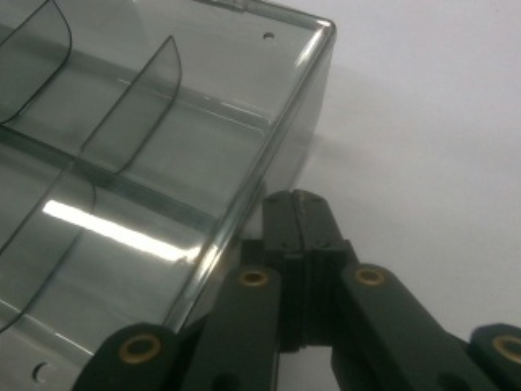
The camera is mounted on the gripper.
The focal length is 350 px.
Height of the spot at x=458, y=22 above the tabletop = 0.000 meters
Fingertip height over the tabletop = 0.016 meters
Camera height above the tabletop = 0.121 meters
